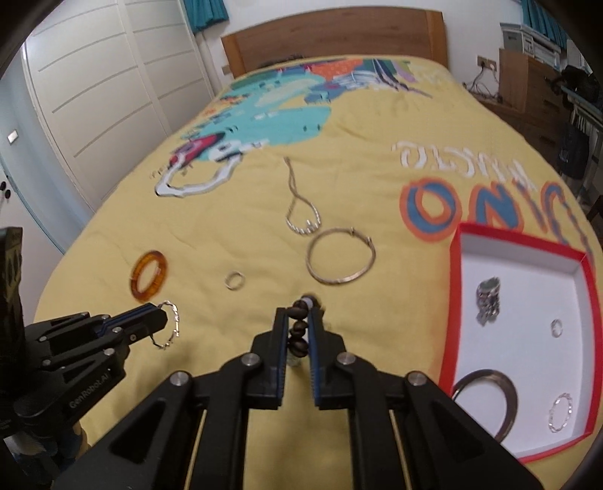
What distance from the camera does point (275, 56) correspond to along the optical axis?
1183 millimetres

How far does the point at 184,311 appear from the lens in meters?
0.225

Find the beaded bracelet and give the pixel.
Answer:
[300, 332]

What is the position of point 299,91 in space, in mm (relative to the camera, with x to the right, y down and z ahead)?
(4, -659, 773)

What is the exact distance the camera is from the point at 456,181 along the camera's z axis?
10.20 inches

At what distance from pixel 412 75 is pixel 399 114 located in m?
0.643

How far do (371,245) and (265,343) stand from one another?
0.545 ft

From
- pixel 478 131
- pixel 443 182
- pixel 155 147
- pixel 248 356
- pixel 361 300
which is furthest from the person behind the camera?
pixel 155 147

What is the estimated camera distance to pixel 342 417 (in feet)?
0.438

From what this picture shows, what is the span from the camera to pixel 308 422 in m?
0.136

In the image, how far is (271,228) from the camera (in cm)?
27.1

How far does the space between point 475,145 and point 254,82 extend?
1.227m

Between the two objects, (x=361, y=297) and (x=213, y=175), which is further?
(x=213, y=175)

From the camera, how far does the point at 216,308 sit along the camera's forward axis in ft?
0.717

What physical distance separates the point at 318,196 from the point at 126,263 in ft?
1.064

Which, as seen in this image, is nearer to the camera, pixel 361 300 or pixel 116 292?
pixel 361 300

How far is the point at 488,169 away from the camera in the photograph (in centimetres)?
26.6

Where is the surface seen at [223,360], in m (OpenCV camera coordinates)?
(-0.066, 0.094, 0.182)
